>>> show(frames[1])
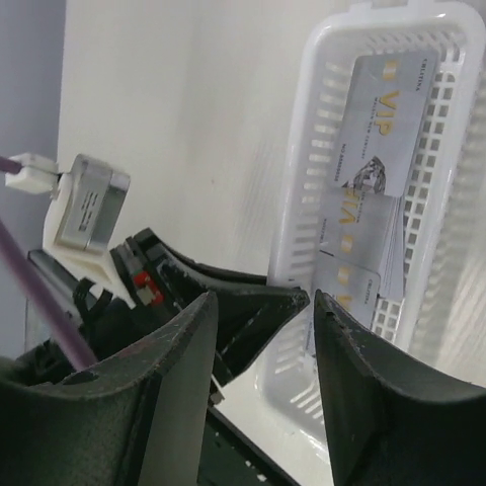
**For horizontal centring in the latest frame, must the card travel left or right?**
left

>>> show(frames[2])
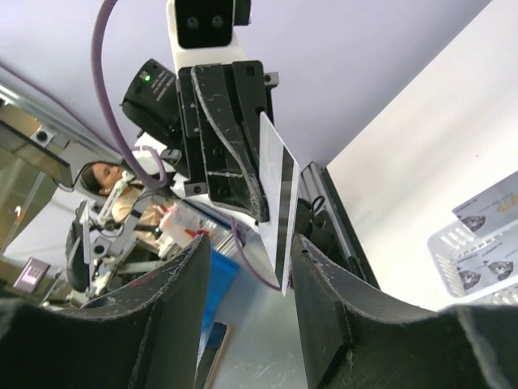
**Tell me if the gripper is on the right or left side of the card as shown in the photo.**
left

